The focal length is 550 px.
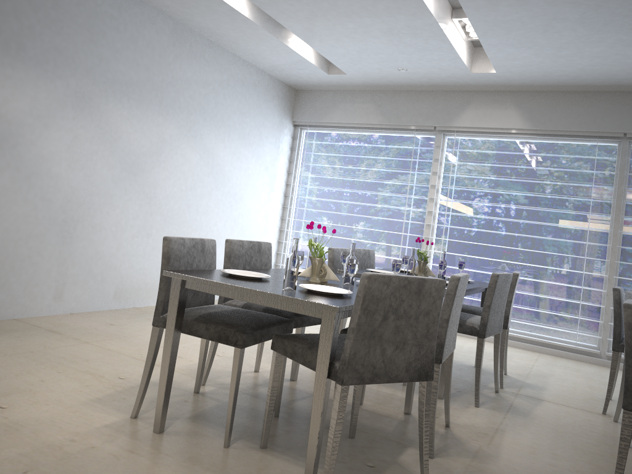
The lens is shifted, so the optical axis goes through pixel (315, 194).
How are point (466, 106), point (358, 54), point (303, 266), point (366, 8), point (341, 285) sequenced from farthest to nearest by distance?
point (303, 266)
point (466, 106)
point (358, 54)
point (366, 8)
point (341, 285)

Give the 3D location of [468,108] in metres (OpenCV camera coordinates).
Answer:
(1.58, -0.88, 5.67)

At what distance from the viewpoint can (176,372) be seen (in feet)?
9.75

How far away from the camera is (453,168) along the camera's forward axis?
5.84 metres

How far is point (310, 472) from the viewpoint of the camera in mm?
1829

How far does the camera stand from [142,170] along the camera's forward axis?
4.57 meters

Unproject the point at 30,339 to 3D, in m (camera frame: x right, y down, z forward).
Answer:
(-1.69, 0.86, 3.22)

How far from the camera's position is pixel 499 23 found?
3901 mm

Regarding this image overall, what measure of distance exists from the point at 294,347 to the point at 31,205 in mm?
2544

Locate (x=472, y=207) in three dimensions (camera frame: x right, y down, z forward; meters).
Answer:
(1.63, 0.14, 5.70)

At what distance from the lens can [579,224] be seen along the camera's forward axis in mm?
5223

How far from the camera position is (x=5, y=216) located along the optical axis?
3.56 m

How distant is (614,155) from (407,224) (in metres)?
2.12

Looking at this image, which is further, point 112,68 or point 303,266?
point 303,266

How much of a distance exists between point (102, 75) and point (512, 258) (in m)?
4.12

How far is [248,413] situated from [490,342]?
3.48 m

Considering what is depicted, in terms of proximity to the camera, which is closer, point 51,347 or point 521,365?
point 51,347

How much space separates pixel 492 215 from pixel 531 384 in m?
2.15

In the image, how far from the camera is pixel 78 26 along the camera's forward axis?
3901mm

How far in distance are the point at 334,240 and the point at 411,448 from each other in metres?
4.07

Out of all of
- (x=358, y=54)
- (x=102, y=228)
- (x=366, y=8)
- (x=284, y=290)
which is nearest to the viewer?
(x=284, y=290)

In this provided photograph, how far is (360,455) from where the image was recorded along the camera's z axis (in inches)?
86.3

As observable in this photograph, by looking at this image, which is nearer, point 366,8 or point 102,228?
point 366,8
